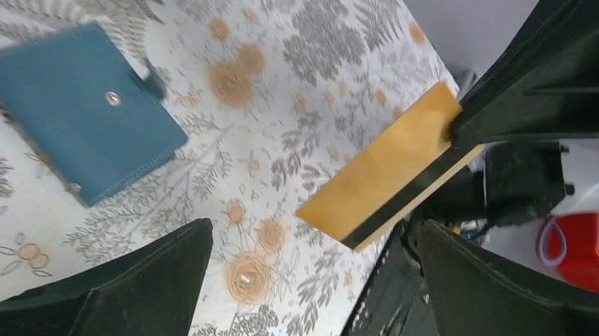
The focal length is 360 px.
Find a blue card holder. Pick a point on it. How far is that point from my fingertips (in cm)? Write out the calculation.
Where the fingertips would meet: pixel (315, 223), depth ≈ 14.9 cm
Blue card holder: pixel (65, 83), depth ≈ 22.8 cm
Ahead = object depth - fingertip depth = 22.8 - 14.9 = 7.9 cm
Right of the fingertips ≈ -16.1 cm
Down from the fingertips ≈ -7.9 cm
Distance = sqrt(ahead^2 + right^2 + down^2) = sqrt(7.9^2 + (-16.1)^2 + (-7.9)^2) = 19.6 cm
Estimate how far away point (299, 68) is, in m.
0.39
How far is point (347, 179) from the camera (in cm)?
15.5
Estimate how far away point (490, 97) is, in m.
0.15
